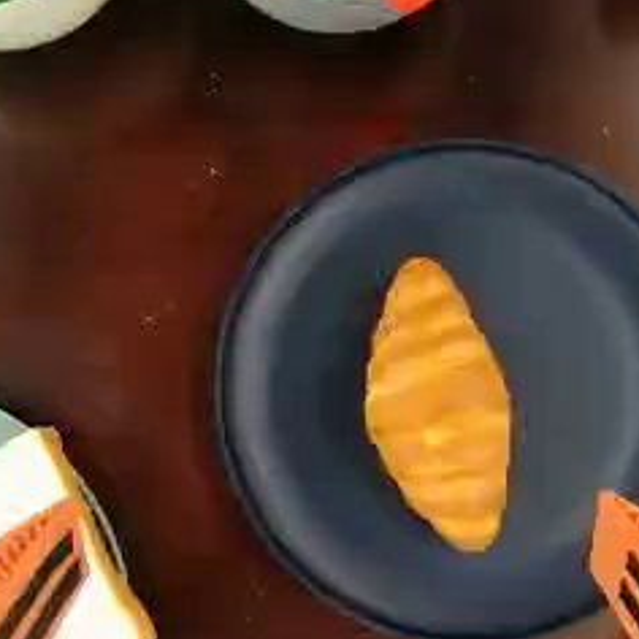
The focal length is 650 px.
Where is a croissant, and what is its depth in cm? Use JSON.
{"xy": [434, 383], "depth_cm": 29.8}
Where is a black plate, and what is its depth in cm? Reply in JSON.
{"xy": [586, 304], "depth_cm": 34.5}
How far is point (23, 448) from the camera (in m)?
0.300
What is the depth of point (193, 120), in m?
0.356
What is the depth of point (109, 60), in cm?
35.8
